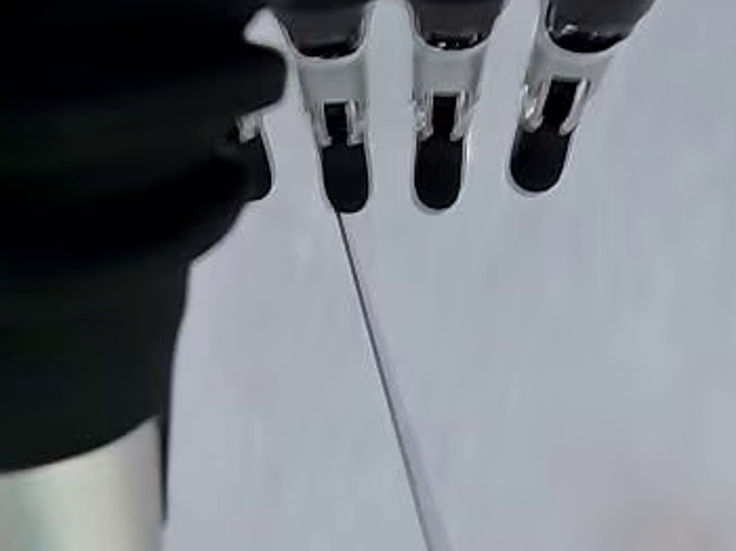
* **pixel (78, 375) distance from viewpoint:** 68 millimeters.
* **closest to lens, pixel (425, 238) or pixel (711, 232):** Pixel (711, 232).
* **pixel (663, 356) camera depth:** 456 millimeters.
* **Euclidean distance pixel (663, 356) to pixel (711, 232):** 93 millimeters.
* **range to pixel (676, 158):** 495 millimeters.
* **estimated 3D distance, pixel (734, 434) to pixel (425, 238):** 280 millimeters.
* **closest between pixel (362, 497) and pixel (734, 434):** Pixel (734, 434).
